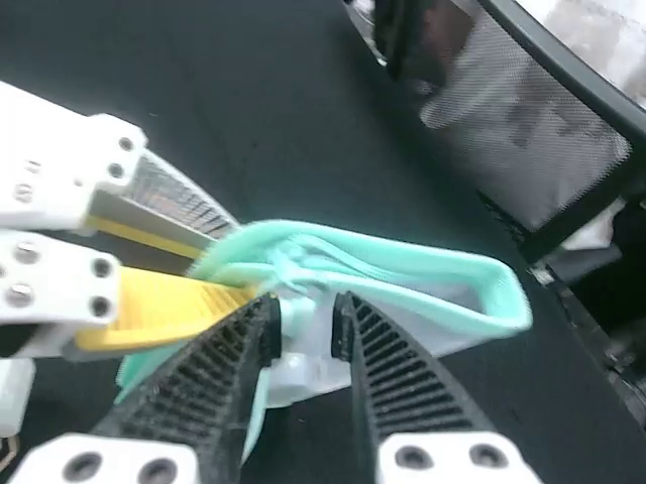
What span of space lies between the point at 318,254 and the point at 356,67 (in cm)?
50.5

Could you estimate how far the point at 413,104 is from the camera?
61.1cm

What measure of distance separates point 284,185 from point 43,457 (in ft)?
1.27

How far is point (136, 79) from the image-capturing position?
0.45m

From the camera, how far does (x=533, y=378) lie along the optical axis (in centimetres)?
43.2

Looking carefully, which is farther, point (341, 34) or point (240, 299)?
point (341, 34)

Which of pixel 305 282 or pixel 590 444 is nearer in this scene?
pixel 305 282

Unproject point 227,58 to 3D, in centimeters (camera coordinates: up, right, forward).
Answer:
(19.9, -10.1, 52.1)

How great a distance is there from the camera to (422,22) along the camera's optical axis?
0.59 metres

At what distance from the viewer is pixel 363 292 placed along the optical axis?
15.9 cm

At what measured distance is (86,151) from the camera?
14.1cm

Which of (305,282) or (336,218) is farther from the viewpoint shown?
(336,218)

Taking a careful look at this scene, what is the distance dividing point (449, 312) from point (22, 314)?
13.1 cm

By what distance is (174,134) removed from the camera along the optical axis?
432 millimetres

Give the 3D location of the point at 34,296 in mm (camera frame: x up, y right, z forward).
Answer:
(-15, -67, 110)

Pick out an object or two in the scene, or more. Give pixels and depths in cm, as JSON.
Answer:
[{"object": "pouch", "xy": [434, 277], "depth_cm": 17.7}]

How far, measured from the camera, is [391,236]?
465 mm

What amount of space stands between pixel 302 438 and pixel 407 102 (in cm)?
44.6
